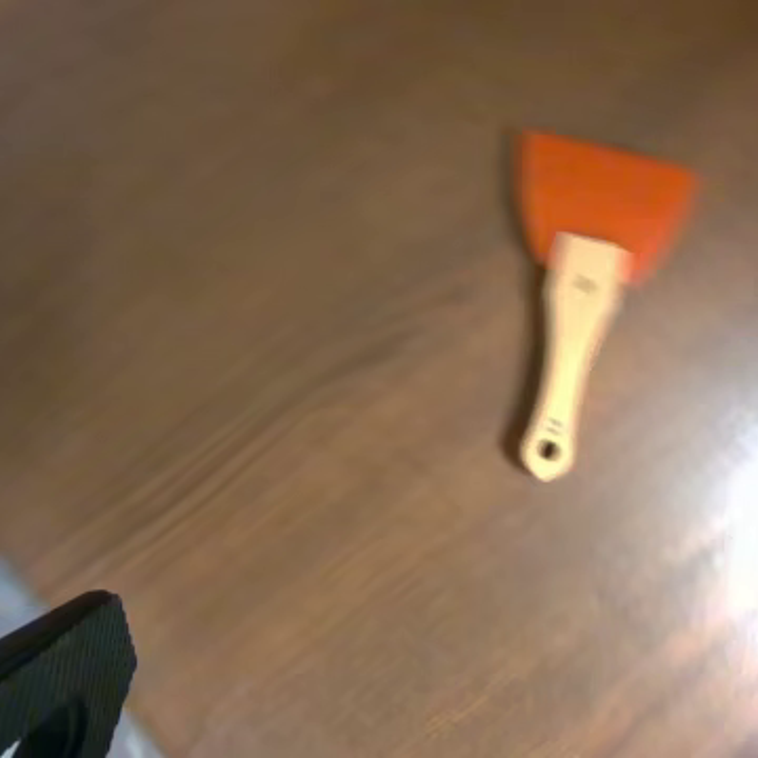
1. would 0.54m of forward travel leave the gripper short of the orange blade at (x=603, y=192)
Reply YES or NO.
NO
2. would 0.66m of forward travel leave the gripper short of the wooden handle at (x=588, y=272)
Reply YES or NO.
NO
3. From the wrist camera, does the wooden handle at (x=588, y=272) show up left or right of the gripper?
right
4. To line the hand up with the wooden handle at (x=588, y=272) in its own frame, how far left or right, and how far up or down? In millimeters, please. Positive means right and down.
(+72, +28)
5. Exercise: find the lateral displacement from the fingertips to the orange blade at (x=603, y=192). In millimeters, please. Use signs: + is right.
+81
